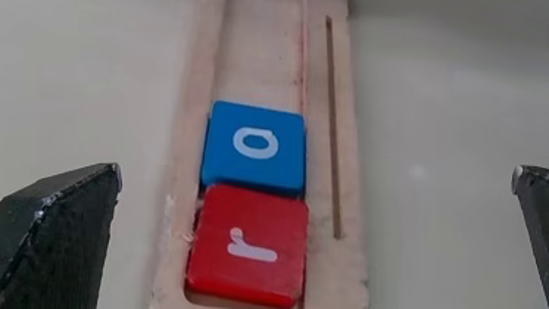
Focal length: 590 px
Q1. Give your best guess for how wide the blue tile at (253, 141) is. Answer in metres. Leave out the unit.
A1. 0.031

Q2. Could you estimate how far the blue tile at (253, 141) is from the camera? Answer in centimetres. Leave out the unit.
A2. 18.0

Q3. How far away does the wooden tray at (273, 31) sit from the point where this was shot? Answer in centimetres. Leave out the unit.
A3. 22.6

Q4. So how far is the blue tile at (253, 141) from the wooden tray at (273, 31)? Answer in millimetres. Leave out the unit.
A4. 63

